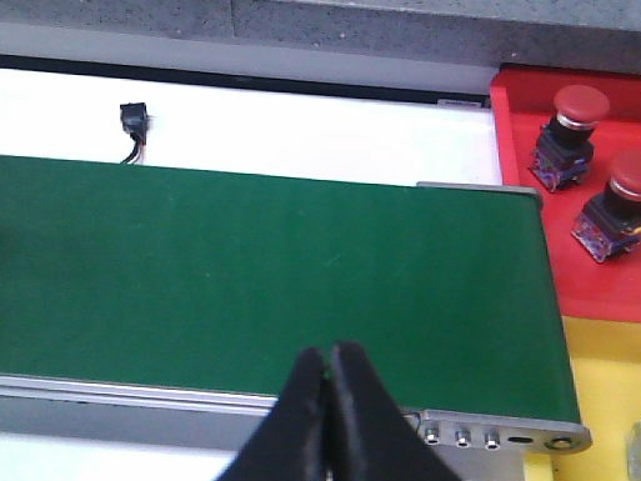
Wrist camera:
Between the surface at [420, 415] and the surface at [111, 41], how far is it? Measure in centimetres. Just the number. 42.2
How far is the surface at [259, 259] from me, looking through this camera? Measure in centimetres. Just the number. 35.0
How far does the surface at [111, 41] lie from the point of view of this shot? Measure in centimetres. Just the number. 53.9
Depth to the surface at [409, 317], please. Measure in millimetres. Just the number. 328
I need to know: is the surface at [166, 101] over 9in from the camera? Yes.
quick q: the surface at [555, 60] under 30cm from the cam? No.
